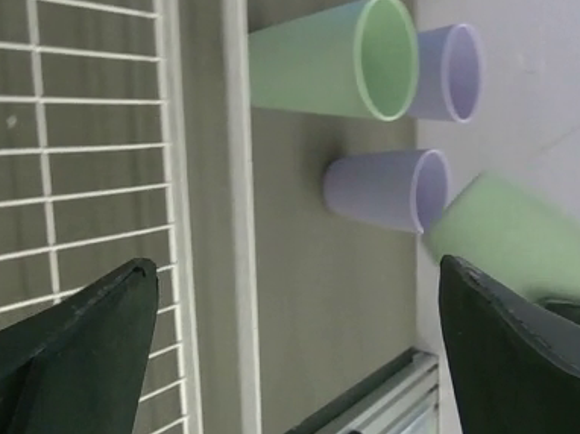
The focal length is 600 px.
1. Depth order question: does the spot at x=29, y=255 come after the spot at x=501, y=144 going away from the camera?
no
2. As seen in the photo, which lies farther from the camera: the spot at x=390, y=404 or the spot at x=315, y=176?
the spot at x=390, y=404
3. How far away does the spot at x=267, y=0 sit from the point where this was shot?
49.8 cm
4. How much distance separates the camera from the spot at x=406, y=217?
52.6 cm
